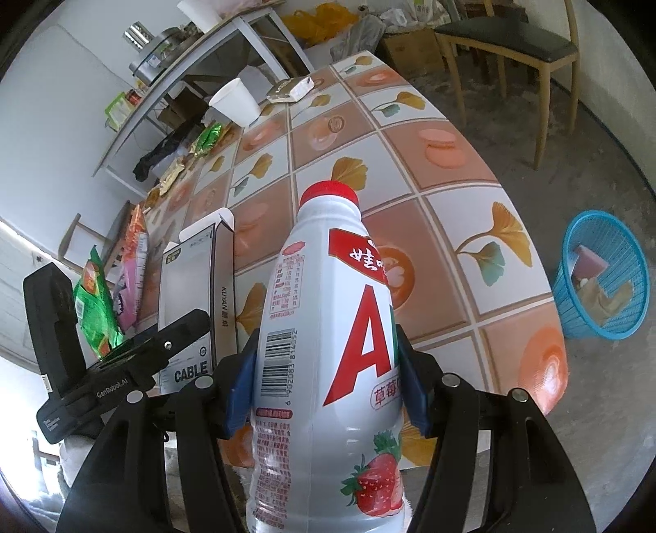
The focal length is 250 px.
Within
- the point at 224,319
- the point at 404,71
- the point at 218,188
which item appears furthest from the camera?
the point at 404,71

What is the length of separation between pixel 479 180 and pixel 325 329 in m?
0.167

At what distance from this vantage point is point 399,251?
0.154 m

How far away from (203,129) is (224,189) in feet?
4.203

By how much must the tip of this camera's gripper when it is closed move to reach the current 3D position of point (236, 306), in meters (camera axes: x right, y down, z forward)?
(-0.076, -0.006, 0.074)

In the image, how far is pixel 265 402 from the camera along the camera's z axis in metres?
0.080

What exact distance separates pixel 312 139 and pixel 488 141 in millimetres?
788

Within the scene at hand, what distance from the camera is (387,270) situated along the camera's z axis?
0.499 ft

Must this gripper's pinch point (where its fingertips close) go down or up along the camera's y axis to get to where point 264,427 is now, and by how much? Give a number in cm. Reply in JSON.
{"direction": "down", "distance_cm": 1.9}

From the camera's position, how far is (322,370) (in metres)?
0.077

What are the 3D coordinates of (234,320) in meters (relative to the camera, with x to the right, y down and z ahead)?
(-0.075, 0.041, 0.197)

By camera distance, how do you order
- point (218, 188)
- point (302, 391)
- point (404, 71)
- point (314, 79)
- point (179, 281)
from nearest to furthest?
point (302, 391) < point (179, 281) < point (218, 188) < point (314, 79) < point (404, 71)

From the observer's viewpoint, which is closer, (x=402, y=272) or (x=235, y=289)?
(x=402, y=272)

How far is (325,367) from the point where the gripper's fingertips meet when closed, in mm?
52

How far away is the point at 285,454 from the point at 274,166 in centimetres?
27.9

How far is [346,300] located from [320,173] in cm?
17.1

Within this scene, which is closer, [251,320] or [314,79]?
[251,320]

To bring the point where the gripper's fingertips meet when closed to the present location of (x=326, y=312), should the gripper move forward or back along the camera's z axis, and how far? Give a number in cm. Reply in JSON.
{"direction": "back", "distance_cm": 4.3}

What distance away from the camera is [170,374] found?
0.548 feet

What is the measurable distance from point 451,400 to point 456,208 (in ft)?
0.425

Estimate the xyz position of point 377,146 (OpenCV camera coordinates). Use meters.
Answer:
(0.048, -0.113, 0.206)

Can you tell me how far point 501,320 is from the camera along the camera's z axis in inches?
4.35

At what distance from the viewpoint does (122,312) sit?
276 millimetres

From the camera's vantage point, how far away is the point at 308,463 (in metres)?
0.064

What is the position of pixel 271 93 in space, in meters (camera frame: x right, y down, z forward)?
(-0.094, -0.313, 0.358)

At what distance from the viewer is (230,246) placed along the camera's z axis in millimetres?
235

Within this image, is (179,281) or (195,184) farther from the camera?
(195,184)
